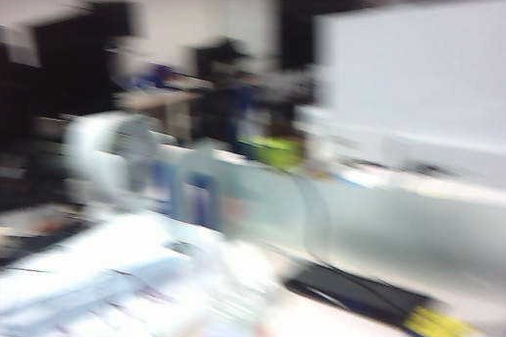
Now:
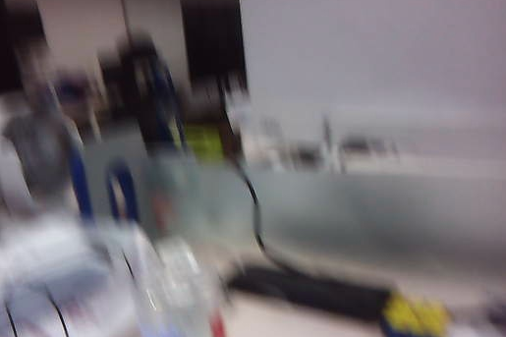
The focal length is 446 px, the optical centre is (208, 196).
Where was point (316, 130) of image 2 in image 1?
[384, 144]
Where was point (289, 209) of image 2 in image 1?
[350, 222]
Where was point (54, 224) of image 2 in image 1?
[142, 221]
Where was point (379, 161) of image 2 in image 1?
[443, 180]
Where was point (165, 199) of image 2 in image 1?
[237, 202]
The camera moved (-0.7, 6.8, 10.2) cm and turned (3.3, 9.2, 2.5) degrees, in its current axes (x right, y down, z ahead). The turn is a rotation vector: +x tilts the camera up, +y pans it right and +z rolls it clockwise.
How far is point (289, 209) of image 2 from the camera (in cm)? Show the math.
Same point in image 1: (350, 222)
Lens distortion: small
Corrected for the turn = (350, 222) rotated by (-3.3, -9.2, -2.5) degrees = (276, 242)
Shift in y = 242 − 209 = 33 px
Pixels from centre = 242 − 196 = 46 px
Depth = (focal length × move down − pixels from centre × move ahead) / shift = (446 × 6.8 − 46 × 10.2) / 33 = (3032.8 − 469.2) / 33 = 2563.6 / 33 = 77.7 cm
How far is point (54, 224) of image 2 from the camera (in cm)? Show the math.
Same point in image 1: (142, 221)
Lens distortion: small
Corrected for the turn = (142, 221) rotated by (-3.3, -9.2, -2.5) degrees = (68, 253)
Shift in y = 253 − 224 = 29 px
Pixels from centre = 253 − 196 = 57 px
Depth = (focal length × move down − pixels from centre × move ahead) / shift = (446 × 6.8 − 57 × 10.2) / 29 = (3032.8 − 581.4) / 29 = 2451.4 / 29 = 84.5 cm
